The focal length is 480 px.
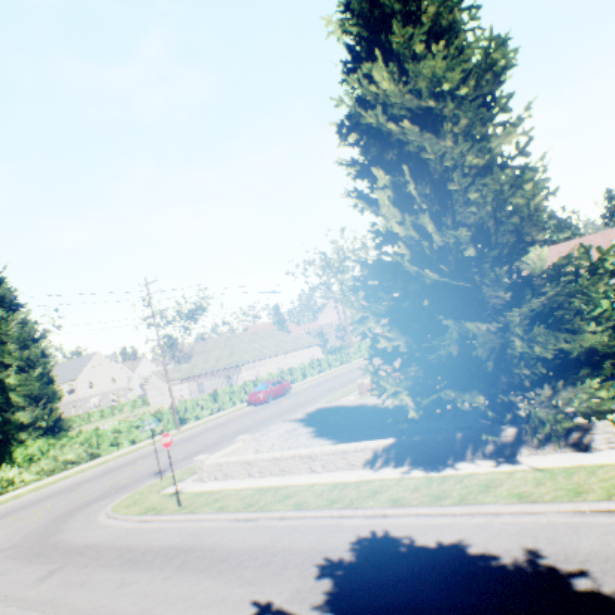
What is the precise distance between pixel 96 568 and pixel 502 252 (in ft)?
43.1

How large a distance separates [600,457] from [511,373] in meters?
2.52

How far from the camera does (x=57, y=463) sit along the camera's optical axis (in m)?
28.4

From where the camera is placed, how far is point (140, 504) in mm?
16394

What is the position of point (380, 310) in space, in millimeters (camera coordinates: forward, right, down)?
(12875, 1906, 71)

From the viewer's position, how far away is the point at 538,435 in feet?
39.0

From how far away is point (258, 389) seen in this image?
135ft

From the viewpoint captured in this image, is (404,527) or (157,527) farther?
(157,527)

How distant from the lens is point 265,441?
22645 mm

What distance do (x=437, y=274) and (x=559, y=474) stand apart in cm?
517

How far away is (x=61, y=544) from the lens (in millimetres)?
14218

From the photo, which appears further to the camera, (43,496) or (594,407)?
(43,496)

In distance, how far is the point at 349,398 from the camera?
30.0m

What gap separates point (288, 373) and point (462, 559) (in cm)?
4352

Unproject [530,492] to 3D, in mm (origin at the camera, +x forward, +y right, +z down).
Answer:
(9900, 4419, 3676)

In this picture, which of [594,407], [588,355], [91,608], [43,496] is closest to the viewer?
[91,608]

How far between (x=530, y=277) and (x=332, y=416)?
560 inches

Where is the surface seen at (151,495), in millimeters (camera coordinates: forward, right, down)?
(17323, -5757, 6834)

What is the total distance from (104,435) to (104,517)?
55.5ft

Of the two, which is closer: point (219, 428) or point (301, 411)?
point (301, 411)

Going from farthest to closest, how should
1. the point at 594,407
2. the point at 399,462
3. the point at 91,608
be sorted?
the point at 399,462 → the point at 594,407 → the point at 91,608

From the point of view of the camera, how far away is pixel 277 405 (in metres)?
36.3

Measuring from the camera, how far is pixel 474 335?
11253 millimetres
